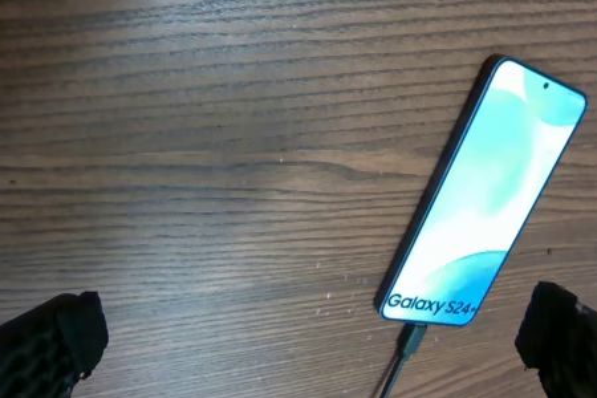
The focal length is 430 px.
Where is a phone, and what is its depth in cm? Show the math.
Pixel: (526, 109)
Edges: (423, 323), (541, 73)
Size in the image = √((541 − 423)² + (323 − 73)²) = 276 px
Real size ≈ 15.6 cm
Depth = focal length × real size ÷ size in the image = 430 × 15.6 ÷ 276 = 24.3 cm
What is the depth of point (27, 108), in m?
0.155
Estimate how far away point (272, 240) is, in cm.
21.2
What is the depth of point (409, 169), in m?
0.226
